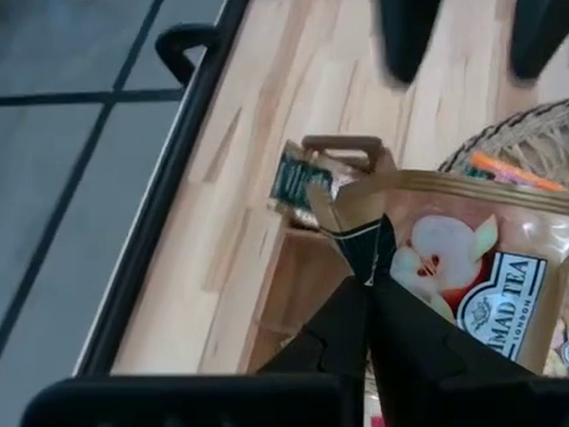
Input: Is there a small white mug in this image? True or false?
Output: False.
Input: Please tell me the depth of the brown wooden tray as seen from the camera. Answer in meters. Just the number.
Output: 0.366
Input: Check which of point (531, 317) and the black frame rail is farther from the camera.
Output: black frame rail
